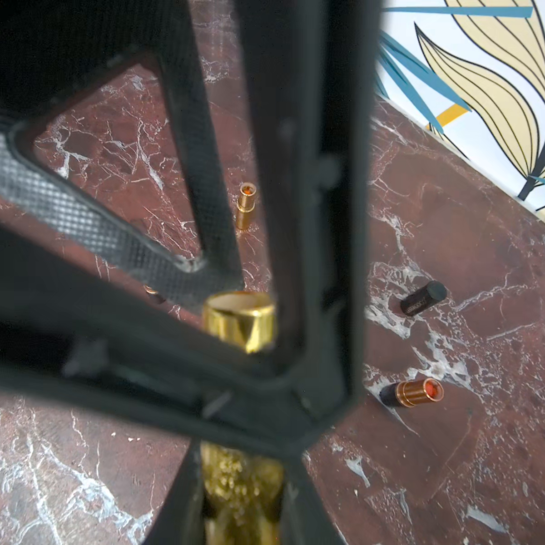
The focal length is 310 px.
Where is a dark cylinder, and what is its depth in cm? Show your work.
Pixel: (429, 296)
Edge pixels: (401, 309), (444, 286)
Size in the image = √((444 − 401)² + (309 − 286)²) = 49 px
Physical size ≈ 4.7 cm
Distance = focal length × physical size ÷ size in the image = 310 × 4.7 ÷ 49 = 29.7 cm
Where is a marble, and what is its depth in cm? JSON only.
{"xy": [544, 453], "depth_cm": 29.0}
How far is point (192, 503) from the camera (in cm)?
6.4
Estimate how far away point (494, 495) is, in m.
0.27
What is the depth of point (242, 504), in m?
0.07
